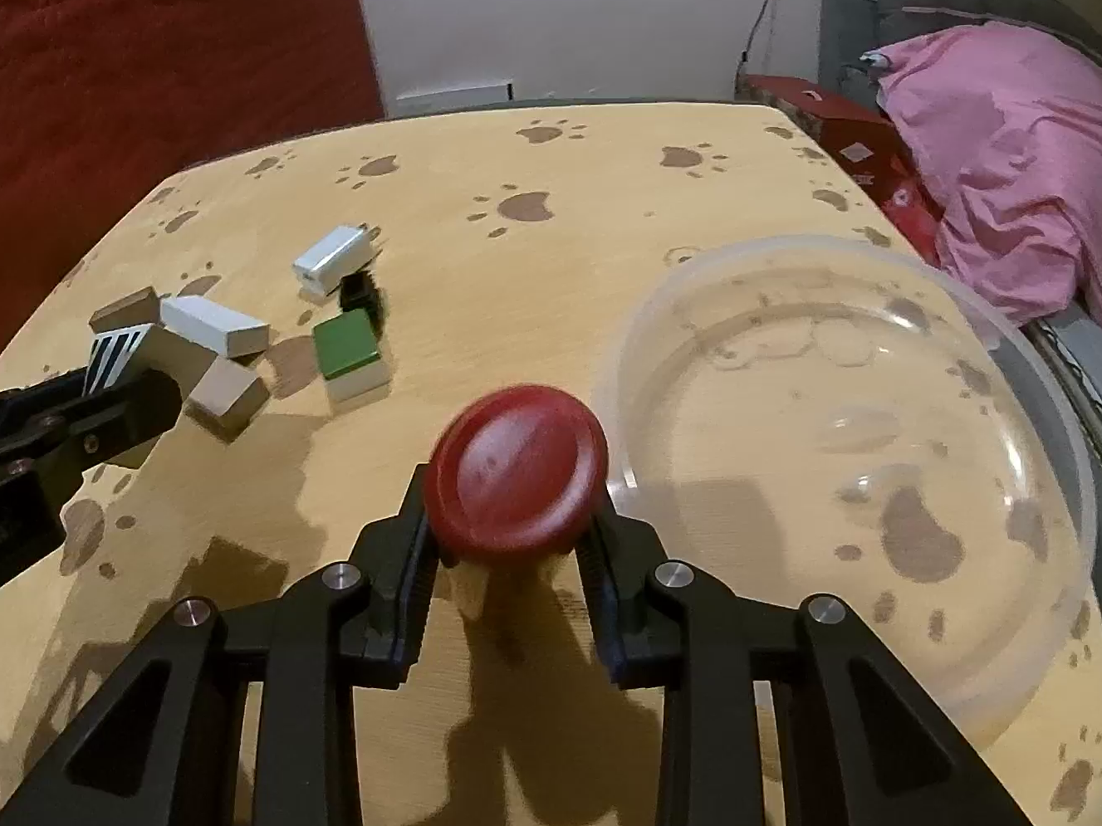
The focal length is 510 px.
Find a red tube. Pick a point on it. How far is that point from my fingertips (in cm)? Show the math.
Where the fingertips would meet: pixel (516, 488), depth ≈ 12.9 cm
Red tube: pixel (517, 466), depth ≈ 10.2 cm
Forward = object depth - fingertip depth = 10.2 - 12.9 = -2.7 cm
Right of the fingertips ≈ 0.0 cm
Down from the fingertips ≈ -1.2 cm
Total distance = √(forward² + right² + down²) = √((-2.7)² + 0.0² + (-1.2)²) = 3.0 cm
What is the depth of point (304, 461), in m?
0.204
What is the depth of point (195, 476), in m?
0.203
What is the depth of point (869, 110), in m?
1.101
